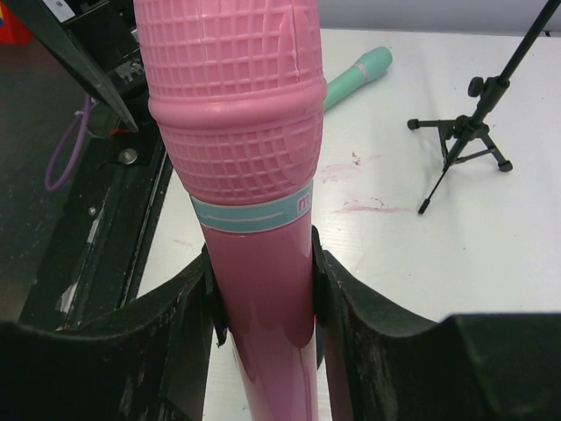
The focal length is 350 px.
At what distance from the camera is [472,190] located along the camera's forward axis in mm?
499

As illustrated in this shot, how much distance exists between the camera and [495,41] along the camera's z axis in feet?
2.091

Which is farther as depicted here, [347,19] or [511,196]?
[347,19]

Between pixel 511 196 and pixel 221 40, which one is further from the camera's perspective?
pixel 511 196

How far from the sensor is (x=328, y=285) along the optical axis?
0.362 ft

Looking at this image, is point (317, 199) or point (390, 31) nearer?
point (317, 199)

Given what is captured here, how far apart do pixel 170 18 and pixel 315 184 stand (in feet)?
1.461

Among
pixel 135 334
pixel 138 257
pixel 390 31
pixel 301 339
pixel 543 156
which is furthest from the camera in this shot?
pixel 390 31

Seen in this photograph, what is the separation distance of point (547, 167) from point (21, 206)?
795 millimetres

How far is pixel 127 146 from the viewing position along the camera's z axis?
0.553 metres

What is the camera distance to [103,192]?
52.0 centimetres

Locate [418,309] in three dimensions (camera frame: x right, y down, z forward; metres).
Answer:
(0.170, 0.121, 0.428)

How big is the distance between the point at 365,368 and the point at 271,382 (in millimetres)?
78

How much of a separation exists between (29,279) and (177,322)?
1.632 ft

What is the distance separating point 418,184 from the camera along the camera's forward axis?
50.8 centimetres

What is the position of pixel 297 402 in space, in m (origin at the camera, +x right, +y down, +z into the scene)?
(0.006, 0.078, 0.141)

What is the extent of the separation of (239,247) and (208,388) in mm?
360

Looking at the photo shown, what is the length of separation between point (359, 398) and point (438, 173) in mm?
503

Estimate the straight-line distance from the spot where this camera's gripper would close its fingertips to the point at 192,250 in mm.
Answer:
348

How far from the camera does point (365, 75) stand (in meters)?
0.571

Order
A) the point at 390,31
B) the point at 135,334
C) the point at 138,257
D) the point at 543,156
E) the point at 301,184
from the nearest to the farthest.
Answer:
the point at 135,334, the point at 301,184, the point at 138,257, the point at 543,156, the point at 390,31

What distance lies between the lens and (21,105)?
0.606 m

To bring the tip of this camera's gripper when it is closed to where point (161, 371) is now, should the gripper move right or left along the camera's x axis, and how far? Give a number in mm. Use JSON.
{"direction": "left", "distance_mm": 21}

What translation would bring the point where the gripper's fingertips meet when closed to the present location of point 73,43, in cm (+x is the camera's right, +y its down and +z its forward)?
(-14.5, -14.1, 9.5)

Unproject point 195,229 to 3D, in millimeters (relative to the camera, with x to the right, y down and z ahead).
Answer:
(-124, 24, 489)

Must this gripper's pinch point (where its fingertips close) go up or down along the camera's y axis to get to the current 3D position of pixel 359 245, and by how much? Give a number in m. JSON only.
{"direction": "down", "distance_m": 0.025}

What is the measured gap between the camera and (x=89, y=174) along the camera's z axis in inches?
21.08
